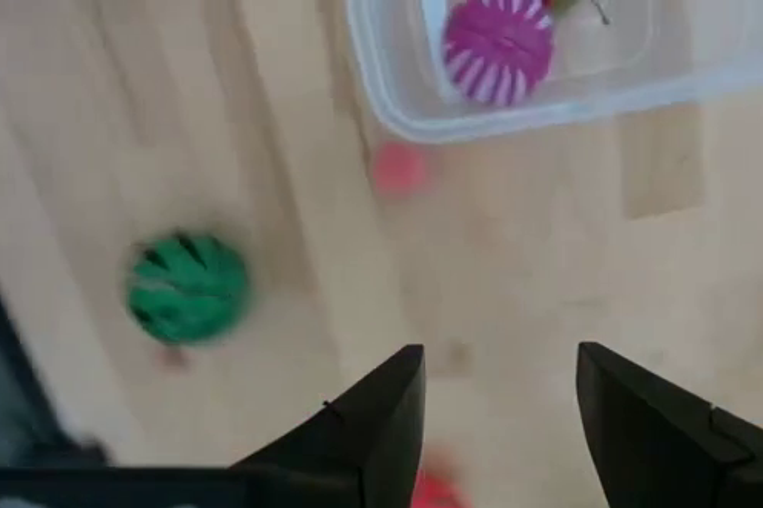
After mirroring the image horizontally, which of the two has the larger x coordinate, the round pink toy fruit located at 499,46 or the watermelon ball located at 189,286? The watermelon ball.
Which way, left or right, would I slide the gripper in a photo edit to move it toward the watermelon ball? Left.
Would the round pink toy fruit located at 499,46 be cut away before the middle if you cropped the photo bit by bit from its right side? Yes.
